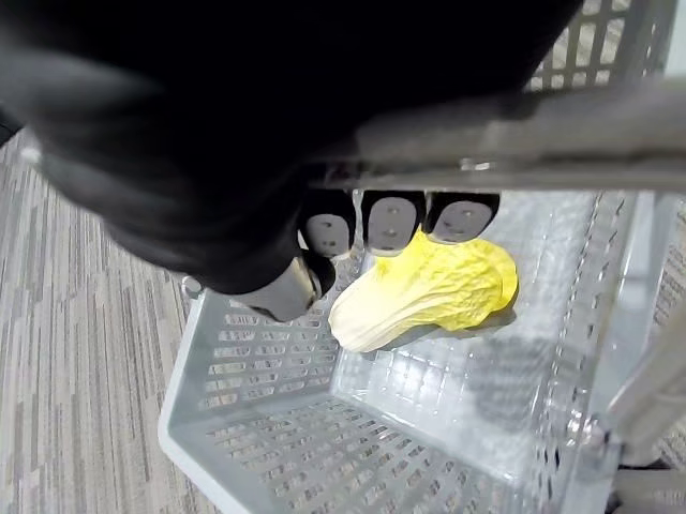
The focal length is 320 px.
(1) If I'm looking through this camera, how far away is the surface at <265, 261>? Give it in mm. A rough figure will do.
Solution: around 72 mm
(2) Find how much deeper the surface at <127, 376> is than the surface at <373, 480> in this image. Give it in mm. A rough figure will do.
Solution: around 491 mm
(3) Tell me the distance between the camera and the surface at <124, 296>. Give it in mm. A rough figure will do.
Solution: around 829 mm
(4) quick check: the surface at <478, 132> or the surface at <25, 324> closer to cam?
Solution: the surface at <478, 132>
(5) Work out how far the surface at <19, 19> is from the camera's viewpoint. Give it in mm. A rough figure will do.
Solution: around 39 mm
